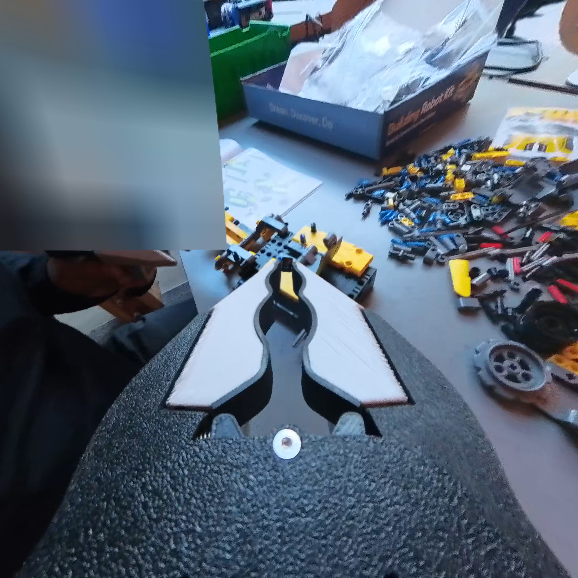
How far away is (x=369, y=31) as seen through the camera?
0.340 meters

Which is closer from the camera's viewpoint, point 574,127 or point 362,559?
point 362,559

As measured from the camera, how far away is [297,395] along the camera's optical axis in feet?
0.593

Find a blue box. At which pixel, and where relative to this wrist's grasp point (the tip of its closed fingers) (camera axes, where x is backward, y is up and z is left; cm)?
(312, 115), offset (-20.7, 24.3, -3.6)

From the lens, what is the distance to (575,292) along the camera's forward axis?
0.182 metres

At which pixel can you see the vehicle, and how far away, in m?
(344, 259), 0.205 m

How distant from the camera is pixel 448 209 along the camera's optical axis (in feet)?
0.824

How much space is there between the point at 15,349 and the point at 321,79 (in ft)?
1.791

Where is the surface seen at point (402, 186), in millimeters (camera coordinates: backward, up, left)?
(-292, 123, -136)

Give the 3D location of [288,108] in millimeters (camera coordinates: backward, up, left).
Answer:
(-390, 289, 1)

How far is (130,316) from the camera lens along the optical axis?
43.46 inches

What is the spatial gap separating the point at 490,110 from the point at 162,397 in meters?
0.528

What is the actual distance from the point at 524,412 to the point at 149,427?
0.206 m

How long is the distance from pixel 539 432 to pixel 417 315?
0.311 feet

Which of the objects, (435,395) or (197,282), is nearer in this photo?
(435,395)

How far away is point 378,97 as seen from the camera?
1.175ft

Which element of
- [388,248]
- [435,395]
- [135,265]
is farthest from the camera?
[388,248]

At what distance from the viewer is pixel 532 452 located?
13.9 cm

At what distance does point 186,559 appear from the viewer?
3.8cm
